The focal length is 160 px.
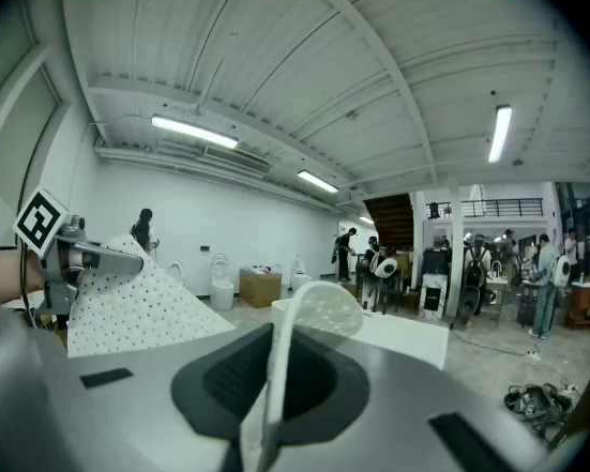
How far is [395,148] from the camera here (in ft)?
7.97

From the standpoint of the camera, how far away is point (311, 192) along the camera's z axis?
4694 millimetres

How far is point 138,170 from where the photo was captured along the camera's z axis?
219.1cm

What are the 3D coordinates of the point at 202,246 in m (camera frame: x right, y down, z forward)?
(-1.880, 0.207, 2.986)

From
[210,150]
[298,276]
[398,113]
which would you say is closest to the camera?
[398,113]

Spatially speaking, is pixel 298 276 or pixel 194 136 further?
pixel 298 276

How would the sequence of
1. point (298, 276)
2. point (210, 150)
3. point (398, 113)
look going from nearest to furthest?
point (398, 113)
point (210, 150)
point (298, 276)

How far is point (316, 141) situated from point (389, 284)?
12.347 feet

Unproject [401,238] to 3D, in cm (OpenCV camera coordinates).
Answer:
(336.3, 3.6, 472.0)

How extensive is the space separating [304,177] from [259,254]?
6.748 ft

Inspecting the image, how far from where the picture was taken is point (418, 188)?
3.35 meters

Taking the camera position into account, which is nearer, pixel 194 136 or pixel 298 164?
pixel 194 136

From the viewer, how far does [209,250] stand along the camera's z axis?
3.07 m

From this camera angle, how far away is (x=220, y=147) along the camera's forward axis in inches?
94.07

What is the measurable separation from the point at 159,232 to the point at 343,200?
15.888 feet

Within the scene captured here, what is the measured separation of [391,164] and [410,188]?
39.59 inches

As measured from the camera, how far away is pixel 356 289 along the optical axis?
4.11 metres

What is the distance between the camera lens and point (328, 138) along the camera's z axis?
7.992ft

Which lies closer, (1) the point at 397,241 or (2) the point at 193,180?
(2) the point at 193,180

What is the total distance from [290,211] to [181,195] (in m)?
2.79

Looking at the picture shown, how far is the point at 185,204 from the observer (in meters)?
2.80

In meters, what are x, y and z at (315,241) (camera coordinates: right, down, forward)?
(0.653, 0.170, 5.160)

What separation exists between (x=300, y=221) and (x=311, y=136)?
2.63m
